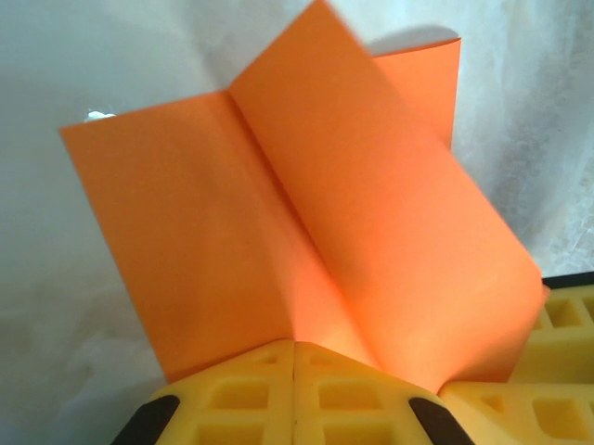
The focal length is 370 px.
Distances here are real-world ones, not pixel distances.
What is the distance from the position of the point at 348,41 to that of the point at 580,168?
0.196 metres

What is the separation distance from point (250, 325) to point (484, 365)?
6.5 cm

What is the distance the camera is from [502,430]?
78 mm

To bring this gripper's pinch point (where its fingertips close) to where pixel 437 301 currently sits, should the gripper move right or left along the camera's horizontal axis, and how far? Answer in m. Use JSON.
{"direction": "right", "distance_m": 0.034}

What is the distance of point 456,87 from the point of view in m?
0.099

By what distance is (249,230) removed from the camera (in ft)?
0.230

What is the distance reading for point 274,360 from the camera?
0.259 ft

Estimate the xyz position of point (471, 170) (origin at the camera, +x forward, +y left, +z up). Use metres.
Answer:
(0.121, -0.060, 0.019)

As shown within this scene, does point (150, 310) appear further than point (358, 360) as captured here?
No

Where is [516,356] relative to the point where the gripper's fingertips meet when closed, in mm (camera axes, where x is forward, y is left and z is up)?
(4, -60, -1)

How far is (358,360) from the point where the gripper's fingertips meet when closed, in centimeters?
2.0

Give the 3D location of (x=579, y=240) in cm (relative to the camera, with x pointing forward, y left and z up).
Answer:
(25.5, -20.4, -1.1)

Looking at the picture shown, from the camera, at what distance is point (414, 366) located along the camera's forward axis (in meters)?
0.092

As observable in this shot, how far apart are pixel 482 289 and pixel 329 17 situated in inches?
2.69

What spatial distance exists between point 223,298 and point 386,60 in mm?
61

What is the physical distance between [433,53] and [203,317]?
8.0 cm

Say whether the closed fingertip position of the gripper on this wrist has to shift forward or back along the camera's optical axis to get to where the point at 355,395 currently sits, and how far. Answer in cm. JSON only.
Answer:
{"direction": "back", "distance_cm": 2.2}

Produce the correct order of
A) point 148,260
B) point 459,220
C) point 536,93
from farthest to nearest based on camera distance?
point 536,93 > point 459,220 > point 148,260

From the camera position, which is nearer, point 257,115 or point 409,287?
point 257,115

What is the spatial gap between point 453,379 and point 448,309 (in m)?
0.020

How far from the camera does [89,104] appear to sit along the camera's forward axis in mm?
48

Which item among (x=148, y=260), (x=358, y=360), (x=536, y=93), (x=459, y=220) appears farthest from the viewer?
(x=536, y=93)

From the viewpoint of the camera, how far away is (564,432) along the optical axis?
81 mm

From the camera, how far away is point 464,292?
0.086 meters

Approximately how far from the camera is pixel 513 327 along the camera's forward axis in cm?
9.2

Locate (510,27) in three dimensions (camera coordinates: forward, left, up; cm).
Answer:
(10.7, -6.5, 5.9)

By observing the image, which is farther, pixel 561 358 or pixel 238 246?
pixel 561 358
